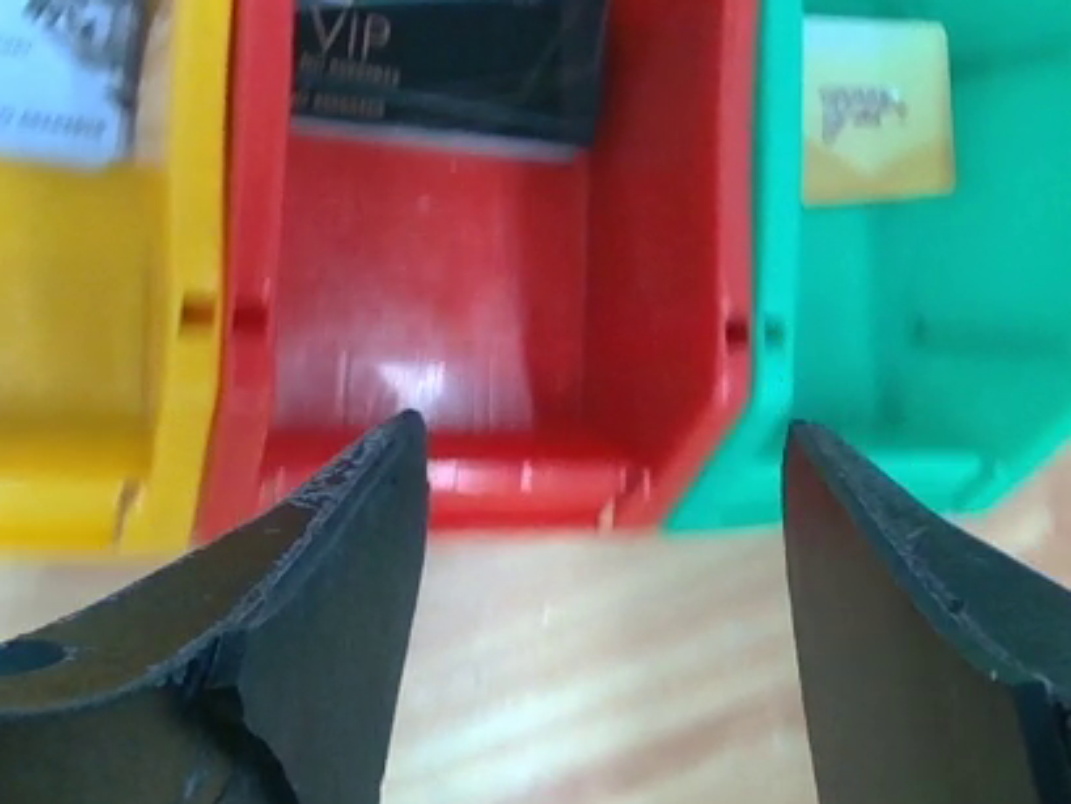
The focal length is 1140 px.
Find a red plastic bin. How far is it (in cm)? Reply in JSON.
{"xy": [490, 292], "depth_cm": 32.5}
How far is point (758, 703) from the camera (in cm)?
36.5
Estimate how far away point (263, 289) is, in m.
0.225
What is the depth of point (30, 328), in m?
0.275
